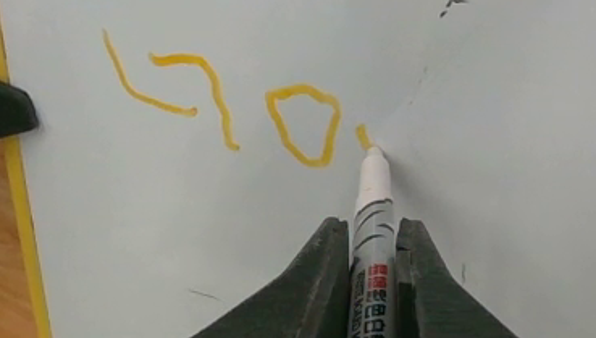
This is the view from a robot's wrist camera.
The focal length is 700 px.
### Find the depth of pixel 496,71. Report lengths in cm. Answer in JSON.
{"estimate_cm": 17.5}

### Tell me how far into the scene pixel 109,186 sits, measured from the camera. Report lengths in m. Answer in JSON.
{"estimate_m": 0.236}

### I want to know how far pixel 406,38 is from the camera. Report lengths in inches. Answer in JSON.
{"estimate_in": 7.0}

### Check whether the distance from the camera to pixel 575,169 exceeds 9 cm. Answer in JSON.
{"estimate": true}

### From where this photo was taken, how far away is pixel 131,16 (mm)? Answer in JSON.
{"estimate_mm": 202}

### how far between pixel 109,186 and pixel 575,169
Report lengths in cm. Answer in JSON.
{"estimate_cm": 14.6}

